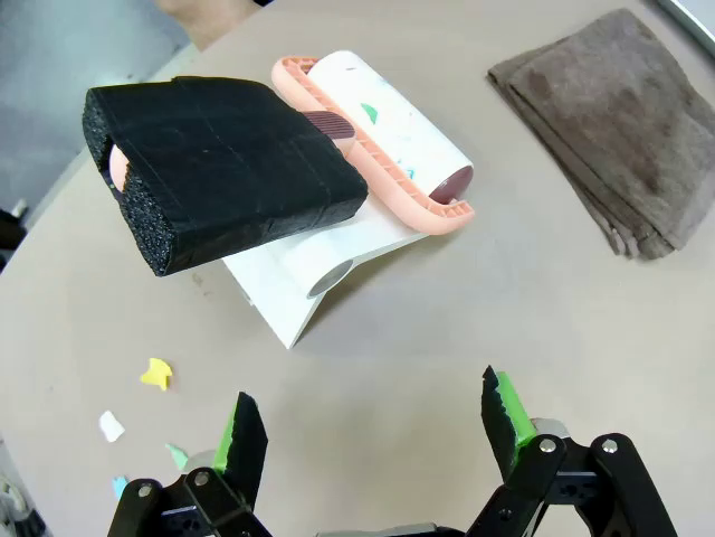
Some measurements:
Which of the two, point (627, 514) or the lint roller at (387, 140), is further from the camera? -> The lint roller at (387, 140)
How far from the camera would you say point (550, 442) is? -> Around 0.092 m
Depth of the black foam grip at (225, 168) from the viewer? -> Around 0.115 m
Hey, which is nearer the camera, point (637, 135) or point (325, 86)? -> Point (325, 86)
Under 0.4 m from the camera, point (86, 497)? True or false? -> True
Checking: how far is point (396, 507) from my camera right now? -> Around 0.226 m
